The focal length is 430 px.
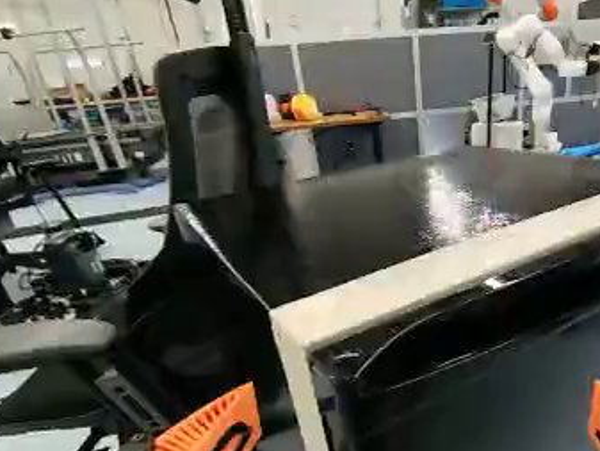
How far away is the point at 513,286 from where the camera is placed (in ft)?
0.71

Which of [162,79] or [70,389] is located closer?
[162,79]

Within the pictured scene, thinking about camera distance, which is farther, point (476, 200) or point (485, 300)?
point (476, 200)

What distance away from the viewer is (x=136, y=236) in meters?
3.92

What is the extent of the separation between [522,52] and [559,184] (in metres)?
2.60

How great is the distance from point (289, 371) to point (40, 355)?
52.5 centimetres

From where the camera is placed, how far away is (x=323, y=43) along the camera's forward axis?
3172 millimetres

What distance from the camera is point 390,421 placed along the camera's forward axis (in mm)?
182

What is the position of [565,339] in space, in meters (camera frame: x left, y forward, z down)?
(-0.157, 0.220, 0.066)

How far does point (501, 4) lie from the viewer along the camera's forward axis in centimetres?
348.1

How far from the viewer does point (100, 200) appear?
547.2cm

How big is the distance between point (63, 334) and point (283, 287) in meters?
0.52

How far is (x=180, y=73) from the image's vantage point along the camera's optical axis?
27.03 inches

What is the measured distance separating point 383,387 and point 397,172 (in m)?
0.39

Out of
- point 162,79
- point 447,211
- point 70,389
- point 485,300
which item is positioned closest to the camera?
point 485,300

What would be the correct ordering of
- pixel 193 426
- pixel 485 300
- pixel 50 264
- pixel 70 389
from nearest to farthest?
pixel 193 426, pixel 485 300, pixel 70 389, pixel 50 264

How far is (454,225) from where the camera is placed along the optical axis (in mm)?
314

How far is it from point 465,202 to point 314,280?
0.596ft

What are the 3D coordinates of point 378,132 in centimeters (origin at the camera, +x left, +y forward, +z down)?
(-55.3, 307.8, -64.1)

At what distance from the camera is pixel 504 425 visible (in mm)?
215

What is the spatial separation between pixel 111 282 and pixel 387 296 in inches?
93.56

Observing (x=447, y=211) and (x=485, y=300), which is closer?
(x=485, y=300)

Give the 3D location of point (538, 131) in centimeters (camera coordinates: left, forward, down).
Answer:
(-151.7, 259.0, -63.5)
